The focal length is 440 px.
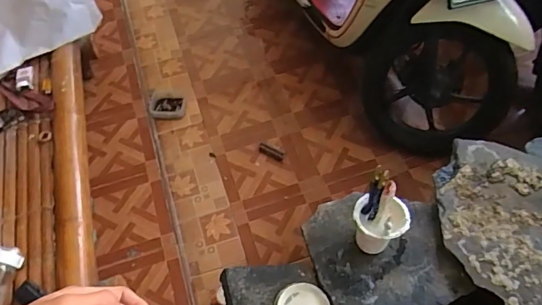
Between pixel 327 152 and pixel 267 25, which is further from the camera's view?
pixel 267 25

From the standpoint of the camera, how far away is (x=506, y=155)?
0.939 meters

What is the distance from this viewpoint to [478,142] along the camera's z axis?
96.4 centimetres

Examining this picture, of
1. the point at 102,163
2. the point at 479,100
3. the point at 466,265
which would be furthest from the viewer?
the point at 102,163

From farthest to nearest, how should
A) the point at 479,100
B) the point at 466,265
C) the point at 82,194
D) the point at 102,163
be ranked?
the point at 102,163 → the point at 479,100 → the point at 82,194 → the point at 466,265

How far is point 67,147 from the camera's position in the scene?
133.0 centimetres

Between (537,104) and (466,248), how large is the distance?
1.196m

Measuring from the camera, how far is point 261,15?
2.010 m

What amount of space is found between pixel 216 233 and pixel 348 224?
2.180 ft

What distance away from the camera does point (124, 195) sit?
1504 mm

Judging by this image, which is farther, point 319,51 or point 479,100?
point 319,51

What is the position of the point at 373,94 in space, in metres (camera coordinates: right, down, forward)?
(0.379, -0.216, 1.624)

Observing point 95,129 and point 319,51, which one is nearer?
point 95,129

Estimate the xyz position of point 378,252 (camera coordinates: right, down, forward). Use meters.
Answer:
(0.208, 0.193, 0.850)

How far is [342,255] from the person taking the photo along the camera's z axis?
0.848m

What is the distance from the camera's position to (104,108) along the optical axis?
1.726 m

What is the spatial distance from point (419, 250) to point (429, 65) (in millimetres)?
791

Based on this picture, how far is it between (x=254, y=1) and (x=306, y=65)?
0.489 m

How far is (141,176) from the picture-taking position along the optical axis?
1.557m

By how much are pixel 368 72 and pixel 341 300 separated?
40.99 inches

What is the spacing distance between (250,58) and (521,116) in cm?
113.7

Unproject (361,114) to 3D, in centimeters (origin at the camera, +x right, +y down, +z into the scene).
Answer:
(33.9, -14.4, 164.7)

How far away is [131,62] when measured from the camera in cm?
187.2
